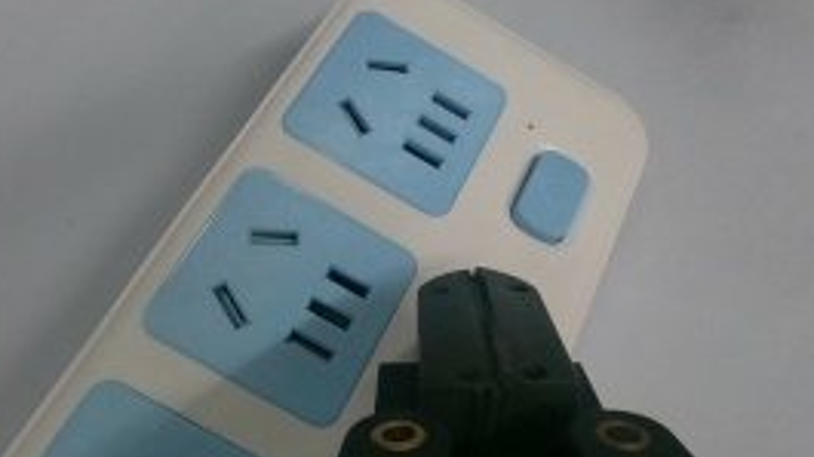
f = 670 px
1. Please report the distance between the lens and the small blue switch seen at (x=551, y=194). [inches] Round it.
5 in.
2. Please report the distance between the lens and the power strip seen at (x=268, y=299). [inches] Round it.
4 in.
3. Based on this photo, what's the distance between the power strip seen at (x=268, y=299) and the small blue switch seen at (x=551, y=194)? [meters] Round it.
0.06 m.
